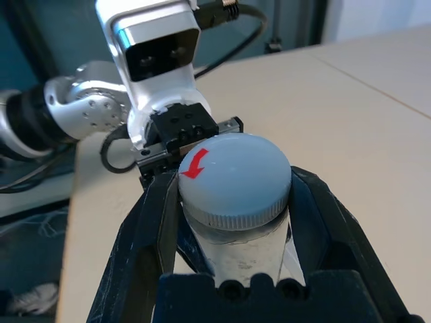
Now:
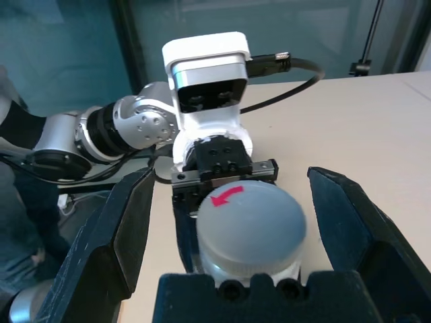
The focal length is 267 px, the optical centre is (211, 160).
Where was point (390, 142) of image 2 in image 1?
[309, 106]
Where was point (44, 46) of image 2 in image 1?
out of view
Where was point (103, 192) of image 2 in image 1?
[35, 217]
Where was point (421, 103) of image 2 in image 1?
[328, 70]
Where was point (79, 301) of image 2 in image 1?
on the gripper
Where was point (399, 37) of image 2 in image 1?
[300, 18]
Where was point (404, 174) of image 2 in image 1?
[325, 131]
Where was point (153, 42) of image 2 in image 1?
[62, 42]
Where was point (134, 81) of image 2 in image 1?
hidden
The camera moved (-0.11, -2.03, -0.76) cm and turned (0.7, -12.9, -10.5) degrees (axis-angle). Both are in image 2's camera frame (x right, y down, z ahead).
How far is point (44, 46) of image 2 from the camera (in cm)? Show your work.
Same point in image 1: out of view, so can't triangulate
Depth ≈ 122.3 cm
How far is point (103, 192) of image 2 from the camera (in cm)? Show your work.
Same point in image 1: (35, 217)
Lens distortion: small
Without the rotation = (35, 217) rotated by (-0.7, 12.9, 10.5) degrees = (104, 190)
Parallax in y = 190 − 192 = -2 px, too small to triangulate
Depth ≈ 142.1 cm
